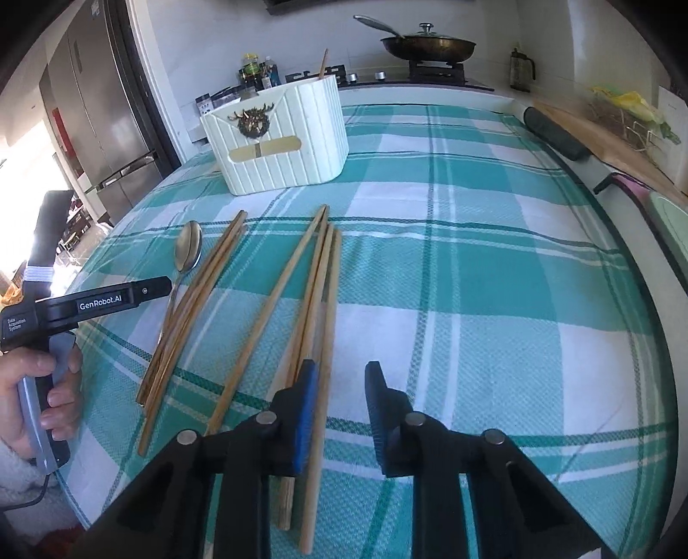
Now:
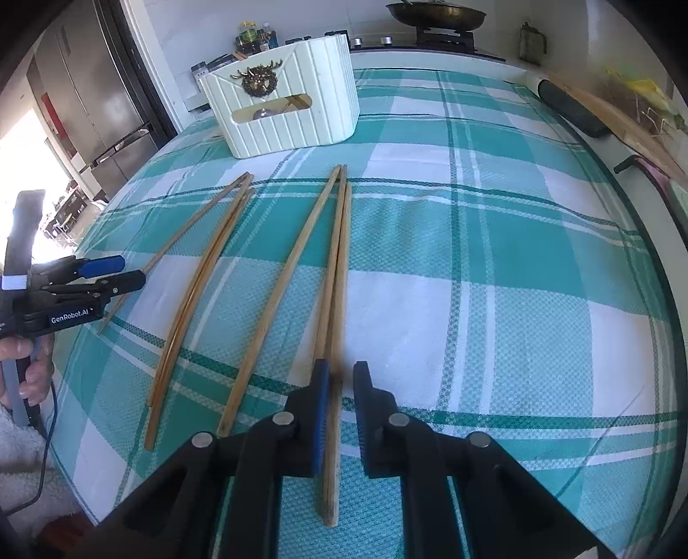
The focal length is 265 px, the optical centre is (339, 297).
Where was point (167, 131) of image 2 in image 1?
[171, 161]
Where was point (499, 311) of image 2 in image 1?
[463, 337]
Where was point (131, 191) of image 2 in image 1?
[135, 219]
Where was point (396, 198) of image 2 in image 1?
[373, 235]
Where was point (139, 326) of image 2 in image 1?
[139, 346]
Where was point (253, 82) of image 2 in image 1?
[247, 124]
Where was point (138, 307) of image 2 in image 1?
[138, 328]
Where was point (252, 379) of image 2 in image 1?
[235, 396]
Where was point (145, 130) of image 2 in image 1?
[150, 157]
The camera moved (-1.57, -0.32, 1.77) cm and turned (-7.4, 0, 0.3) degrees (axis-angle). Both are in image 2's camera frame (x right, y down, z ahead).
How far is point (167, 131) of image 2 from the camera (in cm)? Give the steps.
In image 1: (171, 161)
Lens distortion: too large to triangulate
Depth ≈ 65.1 cm
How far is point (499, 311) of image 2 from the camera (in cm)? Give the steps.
In image 1: (463, 337)
Lens distortion: too large to triangulate
Depth ≈ 13.0 cm
